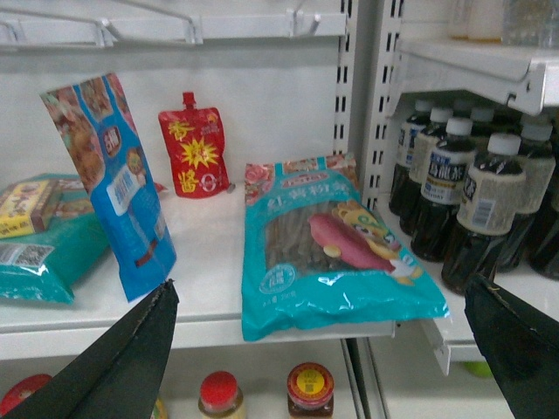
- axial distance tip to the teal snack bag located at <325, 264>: 22 cm
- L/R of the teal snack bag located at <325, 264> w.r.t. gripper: Right
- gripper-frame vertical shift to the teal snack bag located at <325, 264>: 16 cm down
